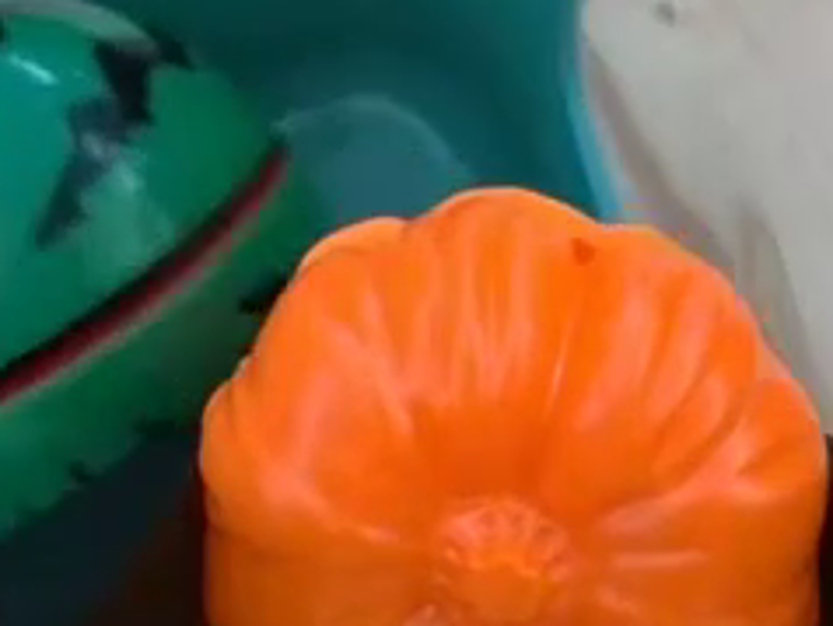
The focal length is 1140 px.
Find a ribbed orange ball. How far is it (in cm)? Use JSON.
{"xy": [505, 505], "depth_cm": 8.5}
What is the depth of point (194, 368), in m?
0.117
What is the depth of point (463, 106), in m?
0.160
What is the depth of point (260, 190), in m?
0.121
